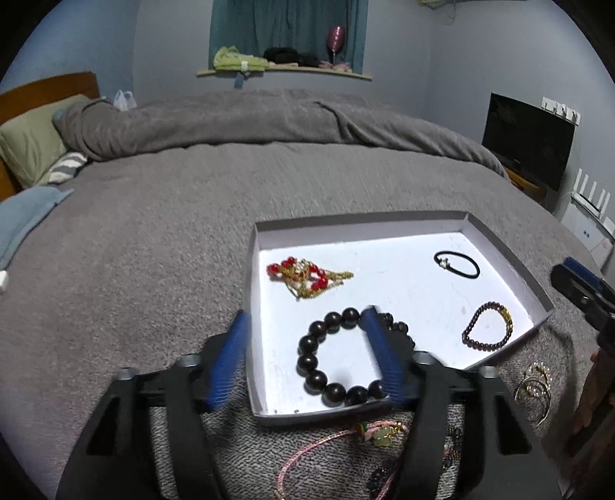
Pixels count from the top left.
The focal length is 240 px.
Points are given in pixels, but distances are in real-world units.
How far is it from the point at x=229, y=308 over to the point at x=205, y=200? 218mm
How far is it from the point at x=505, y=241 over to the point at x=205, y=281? 438mm
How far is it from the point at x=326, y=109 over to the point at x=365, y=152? 213mm
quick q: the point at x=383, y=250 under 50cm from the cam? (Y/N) Y
